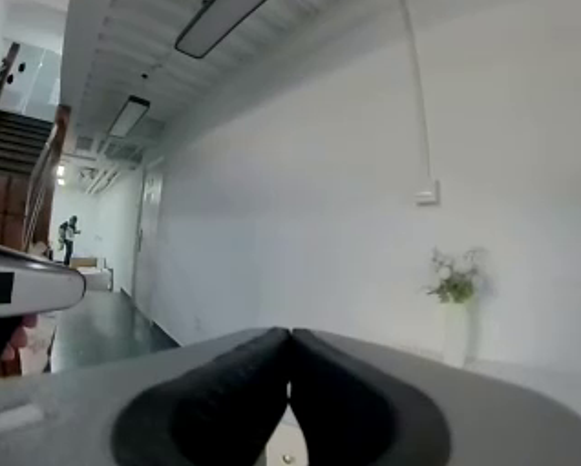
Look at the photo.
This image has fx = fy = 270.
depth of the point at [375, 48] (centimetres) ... 110.7
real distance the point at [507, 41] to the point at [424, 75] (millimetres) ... 344
